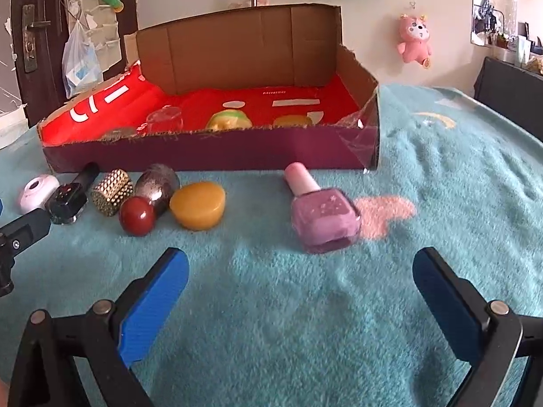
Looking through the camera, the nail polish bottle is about 144 millimetres away.
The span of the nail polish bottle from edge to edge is 35 millimetres.
